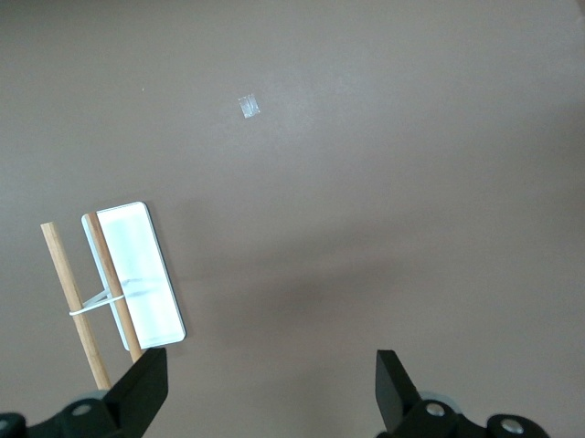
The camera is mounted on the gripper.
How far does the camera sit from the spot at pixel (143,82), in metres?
Roughly 0.535 metres.
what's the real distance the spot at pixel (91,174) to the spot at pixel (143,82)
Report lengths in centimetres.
Straight line: 16.7 centimetres.
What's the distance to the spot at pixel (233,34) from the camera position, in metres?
About 0.521 metres from the camera.
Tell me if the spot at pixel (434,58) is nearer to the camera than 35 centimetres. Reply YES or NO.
NO.
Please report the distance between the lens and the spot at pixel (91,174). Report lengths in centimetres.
Looks like 56.0 centimetres.
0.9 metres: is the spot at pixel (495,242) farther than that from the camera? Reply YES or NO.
NO.
